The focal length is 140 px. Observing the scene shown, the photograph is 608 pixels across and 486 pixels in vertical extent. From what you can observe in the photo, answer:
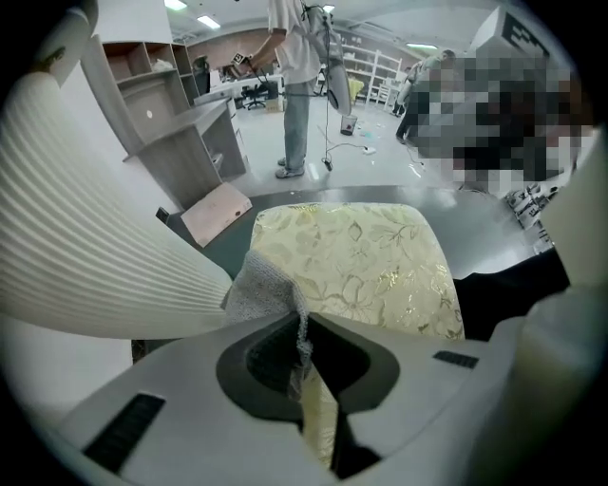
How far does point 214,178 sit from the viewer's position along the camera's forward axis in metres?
0.702

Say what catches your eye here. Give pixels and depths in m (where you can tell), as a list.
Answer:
- grey cloth (263,285): 0.123 m
- person (299,85)
- cushion (366,266): 0.132 m
- pink board (217,211): 0.638 m

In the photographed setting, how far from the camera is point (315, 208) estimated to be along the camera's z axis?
0.168 metres

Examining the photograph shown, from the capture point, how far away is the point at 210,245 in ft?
1.996

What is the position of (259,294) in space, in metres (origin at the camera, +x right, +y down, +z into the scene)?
(-0.039, 0.047, 0.120)

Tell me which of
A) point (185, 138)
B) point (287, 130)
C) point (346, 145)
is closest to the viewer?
point (185, 138)

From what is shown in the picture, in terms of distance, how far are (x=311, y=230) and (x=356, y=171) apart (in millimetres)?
1536

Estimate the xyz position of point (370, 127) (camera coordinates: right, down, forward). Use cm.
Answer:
(125.5, -212.5, 212.2)

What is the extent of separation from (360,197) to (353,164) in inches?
37.50

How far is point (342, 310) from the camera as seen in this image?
0.113m

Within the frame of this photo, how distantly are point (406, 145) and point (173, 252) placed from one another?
304.8 cm

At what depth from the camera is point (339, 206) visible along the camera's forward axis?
0.172m

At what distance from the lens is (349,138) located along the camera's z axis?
5.901 ft

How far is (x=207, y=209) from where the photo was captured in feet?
2.116

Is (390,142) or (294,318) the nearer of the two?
(294,318)

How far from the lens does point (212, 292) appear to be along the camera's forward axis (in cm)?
36.5

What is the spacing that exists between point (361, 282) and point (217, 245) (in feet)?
2.177
